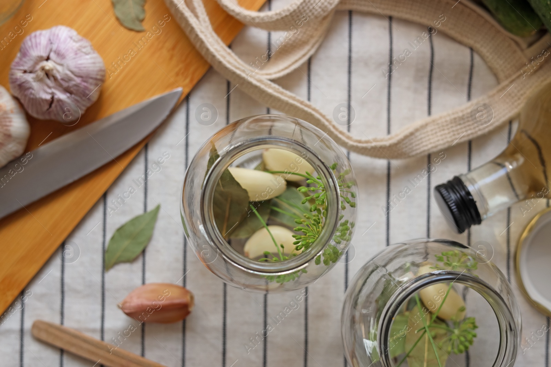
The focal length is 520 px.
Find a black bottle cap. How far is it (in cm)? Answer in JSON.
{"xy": [457, 204], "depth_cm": 31.3}
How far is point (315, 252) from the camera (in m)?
0.261
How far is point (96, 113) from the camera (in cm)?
33.3
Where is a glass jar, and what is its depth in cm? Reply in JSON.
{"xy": [290, 174], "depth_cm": 28.4}
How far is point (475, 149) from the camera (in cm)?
34.4
